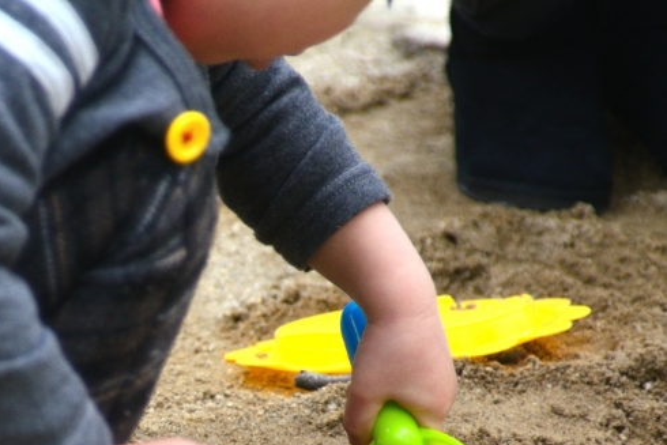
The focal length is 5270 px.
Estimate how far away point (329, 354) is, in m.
2.625
